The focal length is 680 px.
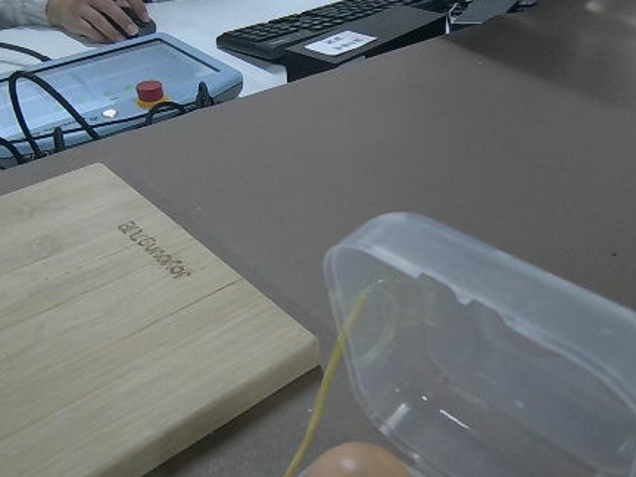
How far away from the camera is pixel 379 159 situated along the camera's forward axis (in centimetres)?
50.5

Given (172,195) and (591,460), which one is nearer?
(591,460)

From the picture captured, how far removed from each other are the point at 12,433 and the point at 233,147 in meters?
0.288

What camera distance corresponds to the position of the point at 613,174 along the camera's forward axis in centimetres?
46.9

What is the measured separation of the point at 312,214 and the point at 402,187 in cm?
6.9

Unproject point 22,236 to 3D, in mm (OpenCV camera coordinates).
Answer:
(-175, -1, 418)

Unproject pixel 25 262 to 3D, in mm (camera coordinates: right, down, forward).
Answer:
(-164, 14, 395)

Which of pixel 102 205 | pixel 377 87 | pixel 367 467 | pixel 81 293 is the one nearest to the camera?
pixel 367 467

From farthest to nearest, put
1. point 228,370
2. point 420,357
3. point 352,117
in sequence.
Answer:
point 352,117, point 228,370, point 420,357

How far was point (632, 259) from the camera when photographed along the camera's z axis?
387 mm

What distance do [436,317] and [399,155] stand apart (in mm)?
299

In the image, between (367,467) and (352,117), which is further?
(352,117)

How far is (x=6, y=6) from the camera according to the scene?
44.96 inches

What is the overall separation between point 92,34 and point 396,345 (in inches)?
38.44

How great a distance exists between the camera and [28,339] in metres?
0.341

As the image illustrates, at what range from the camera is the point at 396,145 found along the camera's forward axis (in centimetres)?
52.4

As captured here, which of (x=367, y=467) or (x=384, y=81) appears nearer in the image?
(x=367, y=467)

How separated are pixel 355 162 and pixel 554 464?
311 mm

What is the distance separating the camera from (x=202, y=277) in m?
0.372

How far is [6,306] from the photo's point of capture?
1.190ft

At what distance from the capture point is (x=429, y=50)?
693 millimetres

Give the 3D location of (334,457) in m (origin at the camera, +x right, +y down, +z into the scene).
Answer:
(0.005, 0.070, 0.219)

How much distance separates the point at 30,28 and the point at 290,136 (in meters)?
0.797
